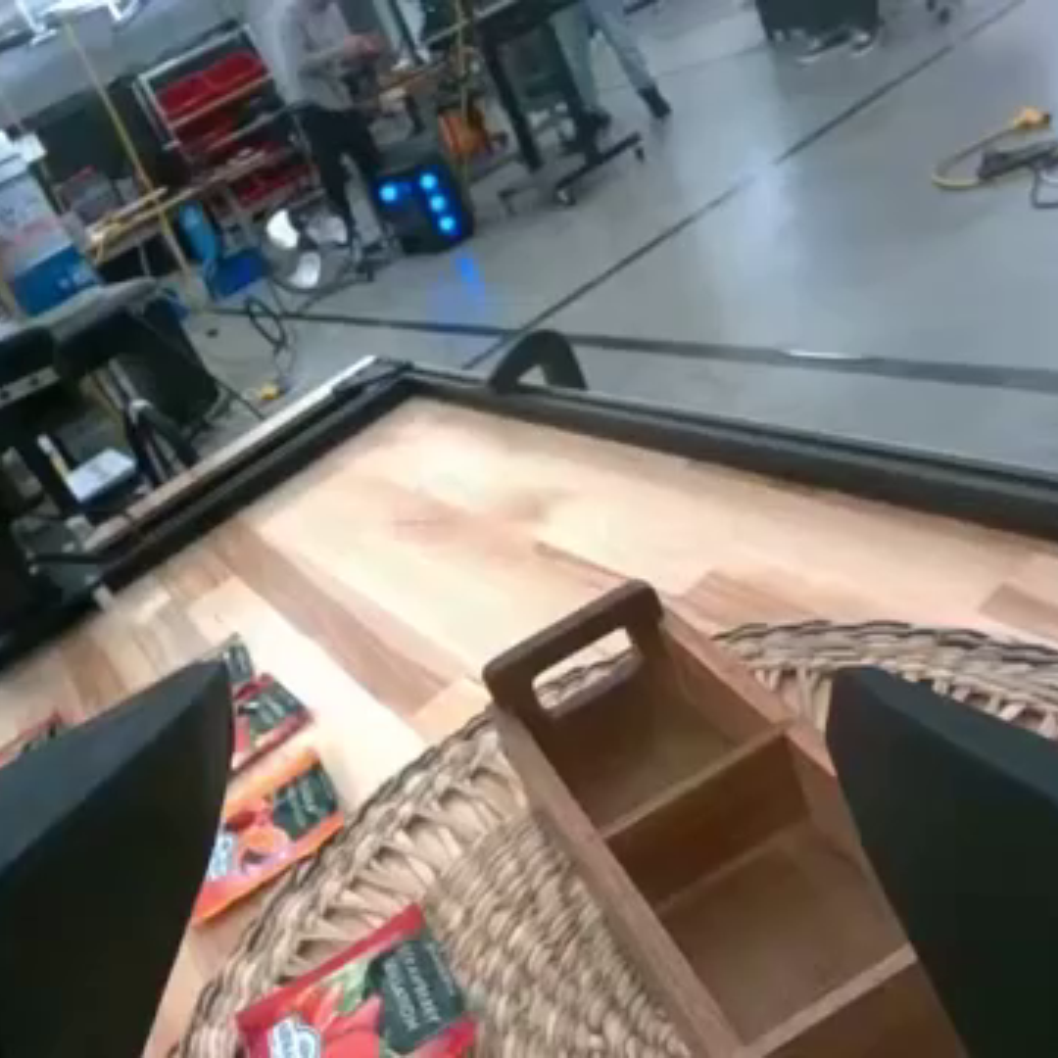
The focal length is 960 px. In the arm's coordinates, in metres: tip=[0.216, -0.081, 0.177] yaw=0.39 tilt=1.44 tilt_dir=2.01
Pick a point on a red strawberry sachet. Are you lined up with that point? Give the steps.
Red strawberry sachet: at (374, 1009)
Spot straight below the gripper: below the picture
Gap right in the picture ≈ -0.117 m
Gap up in the picture ≈ 0.118 m
Picture right, in the arm's axes = (cos(yaw), sin(yaw)) = (cos(0.39), sin(0.39)) = (0.925, 0.380)
Picture up, in the arm's axes = (-sin(yaw), cos(yaw)) = (-0.380, 0.925)
Move = gap right · picture right + gap up · picture up = -0.117 · (0.925, 0.380) + 0.118 · (-0.380, 0.925) = (-0.153, 0.065) m
Target = tip + move = (0.216, -0.081) + (-0.153, 0.065) = (0.063, -0.016) m
Length of the move = √((-0.153)² + 0.065²) = 0.166 m
Lined up (within 0.02 m)? 0.166 ≥ 0.02, so no
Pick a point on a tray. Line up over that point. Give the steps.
Tray: at (683, 818)
Spot straight below the gripper: below the picture
Gap right in the picture ≈ 0.004 m
Gap up in the picture ≈ 0.117 m
Picture right, in the arm's axes = (cos(yaw), sin(yaw)) = (cos(0.39), sin(0.39)) = (0.925, 0.380)
Picture up, in the arm's axes = (-sin(yaw), cos(yaw)) = (-0.380, 0.925)
Move = gap right · picture right + gap up · picture up = 0.004 · (0.925, 0.380) + 0.117 · (-0.380, 0.925) = (-0.041, 0.110) m
Target = tip + move = (0.216, -0.081) + (-0.041, 0.110) = (0.175, 0.029) m
Length of the move = √((-0.041)² + 0.110²) = 0.117 m
Already lined up (within 0.02 m)? 0.117 ≥ 0.02, so no
